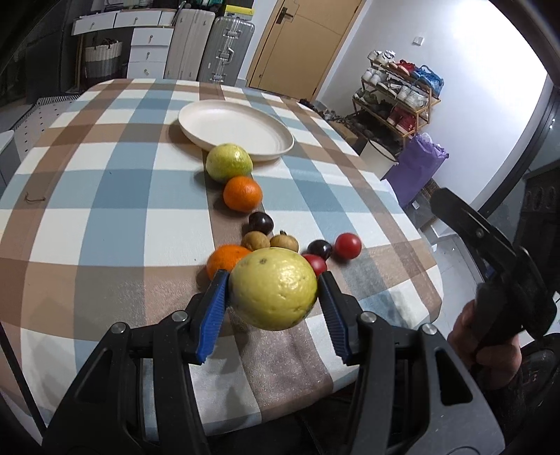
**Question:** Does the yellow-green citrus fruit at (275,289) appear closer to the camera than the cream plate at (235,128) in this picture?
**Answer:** yes

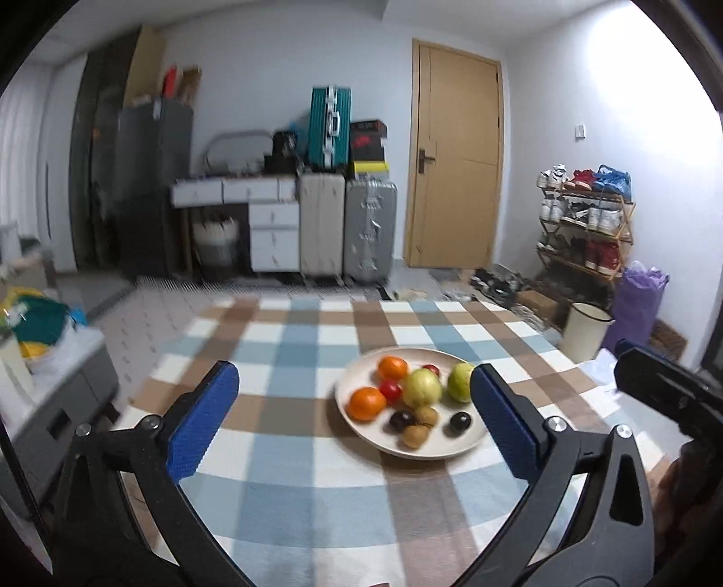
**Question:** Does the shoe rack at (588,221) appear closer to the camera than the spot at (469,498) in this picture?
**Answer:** no

